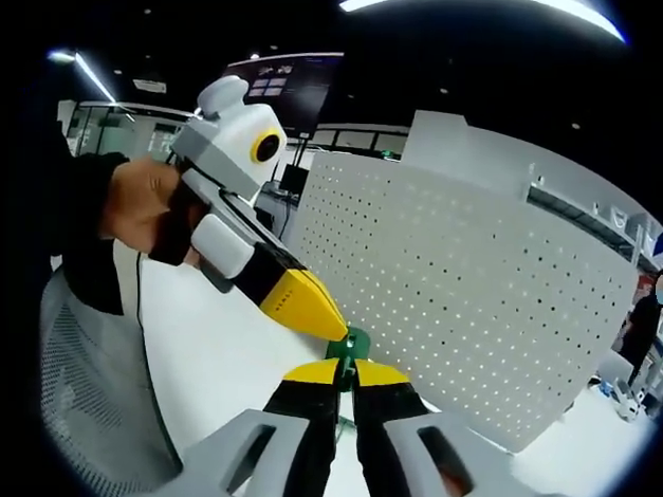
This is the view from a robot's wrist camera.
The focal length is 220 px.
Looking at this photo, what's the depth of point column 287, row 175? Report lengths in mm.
2803 mm.
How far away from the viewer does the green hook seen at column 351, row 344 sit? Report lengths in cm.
Roughly 12.0 cm from the viewpoint.
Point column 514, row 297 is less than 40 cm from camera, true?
yes
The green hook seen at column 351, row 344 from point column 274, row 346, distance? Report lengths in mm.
roughly 302 mm
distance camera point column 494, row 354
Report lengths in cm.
23.5 cm from the camera.
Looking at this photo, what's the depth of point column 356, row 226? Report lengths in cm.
The camera is 43.1 cm from point column 356, row 226.
